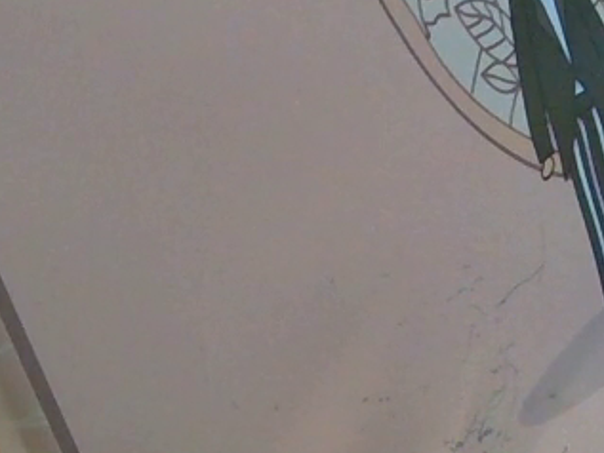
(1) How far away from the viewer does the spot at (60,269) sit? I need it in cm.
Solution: About 6.8 centimetres.
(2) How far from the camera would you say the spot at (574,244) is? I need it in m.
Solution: About 0.120 metres.
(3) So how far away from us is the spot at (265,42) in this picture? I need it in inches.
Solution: About 3.4 inches.
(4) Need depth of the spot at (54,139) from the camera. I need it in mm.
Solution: About 69 millimetres.
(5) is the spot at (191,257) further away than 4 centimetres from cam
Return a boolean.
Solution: True
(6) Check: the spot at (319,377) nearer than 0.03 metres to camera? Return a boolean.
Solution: False
